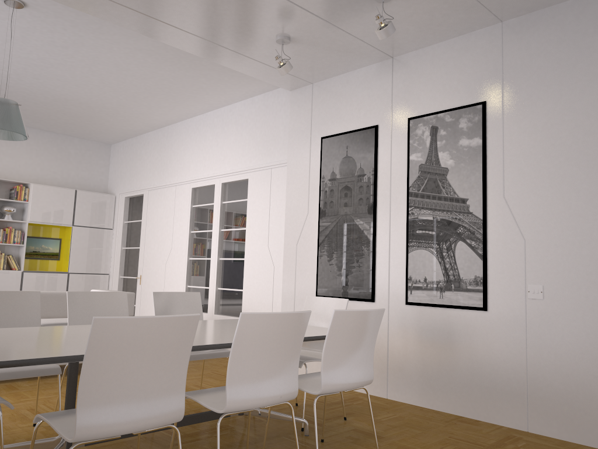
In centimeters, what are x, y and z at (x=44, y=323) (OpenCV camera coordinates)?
(-262, 113, 532)

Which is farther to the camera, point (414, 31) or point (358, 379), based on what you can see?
point (414, 31)

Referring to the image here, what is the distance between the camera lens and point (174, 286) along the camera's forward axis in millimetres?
7948

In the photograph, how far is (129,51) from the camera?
5.75m

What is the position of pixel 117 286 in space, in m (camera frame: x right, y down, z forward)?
(-3.26, 1.31, 9.27)

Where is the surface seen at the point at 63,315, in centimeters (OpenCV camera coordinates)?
(-239, 103, 525)

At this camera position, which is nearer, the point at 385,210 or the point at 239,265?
the point at 385,210

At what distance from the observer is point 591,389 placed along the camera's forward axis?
3649 millimetres

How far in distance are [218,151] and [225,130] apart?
12.2 inches

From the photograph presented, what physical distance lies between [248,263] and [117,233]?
384cm

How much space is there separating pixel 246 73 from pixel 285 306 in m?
2.67

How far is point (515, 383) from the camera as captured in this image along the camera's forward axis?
402 cm

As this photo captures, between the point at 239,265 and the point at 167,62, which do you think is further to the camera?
the point at 239,265

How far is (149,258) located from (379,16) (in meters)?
5.99

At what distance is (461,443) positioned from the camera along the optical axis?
3.58 meters

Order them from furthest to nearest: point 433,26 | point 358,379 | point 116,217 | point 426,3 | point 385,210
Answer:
point 116,217, point 385,210, point 433,26, point 426,3, point 358,379

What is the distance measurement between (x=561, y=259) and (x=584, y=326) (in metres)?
0.50

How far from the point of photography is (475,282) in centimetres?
432

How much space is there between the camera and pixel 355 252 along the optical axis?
17.3 ft

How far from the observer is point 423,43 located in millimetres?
4888

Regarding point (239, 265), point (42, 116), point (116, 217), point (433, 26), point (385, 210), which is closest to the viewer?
point (433, 26)

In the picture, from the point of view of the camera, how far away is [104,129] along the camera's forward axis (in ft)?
29.5

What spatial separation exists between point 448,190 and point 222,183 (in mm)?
3695
